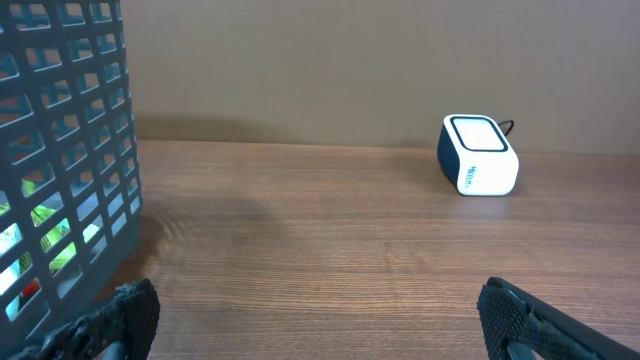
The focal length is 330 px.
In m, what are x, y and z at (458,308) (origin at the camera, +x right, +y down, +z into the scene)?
(0.130, 0.120, 0.304)

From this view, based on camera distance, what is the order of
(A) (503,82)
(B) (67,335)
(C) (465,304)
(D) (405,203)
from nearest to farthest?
(B) (67,335), (C) (465,304), (D) (405,203), (A) (503,82)

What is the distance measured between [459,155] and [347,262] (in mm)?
239

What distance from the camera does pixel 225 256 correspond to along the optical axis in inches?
13.83

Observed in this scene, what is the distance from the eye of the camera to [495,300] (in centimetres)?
8.7

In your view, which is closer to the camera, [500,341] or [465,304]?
[500,341]

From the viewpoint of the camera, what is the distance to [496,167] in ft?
1.50

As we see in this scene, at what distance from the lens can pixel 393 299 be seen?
310 millimetres

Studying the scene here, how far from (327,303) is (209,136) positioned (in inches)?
17.32

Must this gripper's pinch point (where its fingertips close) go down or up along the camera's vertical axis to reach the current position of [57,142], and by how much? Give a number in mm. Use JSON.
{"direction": "up", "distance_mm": 59}

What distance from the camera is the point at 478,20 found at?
1.710 ft

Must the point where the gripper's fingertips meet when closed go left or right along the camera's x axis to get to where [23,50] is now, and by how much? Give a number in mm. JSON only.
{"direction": "left", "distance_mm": 165}

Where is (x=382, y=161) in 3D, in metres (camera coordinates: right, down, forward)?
(0.108, -0.034, 0.567)

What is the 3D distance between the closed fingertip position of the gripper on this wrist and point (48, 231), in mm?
212

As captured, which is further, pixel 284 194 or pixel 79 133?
pixel 284 194

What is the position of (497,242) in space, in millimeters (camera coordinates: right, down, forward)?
(213, 74, 389)

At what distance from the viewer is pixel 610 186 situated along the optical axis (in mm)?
524

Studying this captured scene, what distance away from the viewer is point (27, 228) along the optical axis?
19.3 centimetres

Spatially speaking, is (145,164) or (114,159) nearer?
(114,159)

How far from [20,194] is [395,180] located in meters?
0.44

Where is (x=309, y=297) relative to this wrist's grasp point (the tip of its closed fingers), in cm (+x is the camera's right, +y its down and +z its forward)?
(-1.0, 7.7, 21.3)

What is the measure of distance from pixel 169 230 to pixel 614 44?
2.450 ft

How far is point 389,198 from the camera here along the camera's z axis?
0.47 metres

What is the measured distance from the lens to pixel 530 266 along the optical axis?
1.167ft

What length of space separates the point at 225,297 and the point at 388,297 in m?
0.15

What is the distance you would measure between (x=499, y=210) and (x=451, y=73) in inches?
10.10

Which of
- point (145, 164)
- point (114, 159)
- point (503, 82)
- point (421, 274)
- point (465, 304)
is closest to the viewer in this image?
point (114, 159)
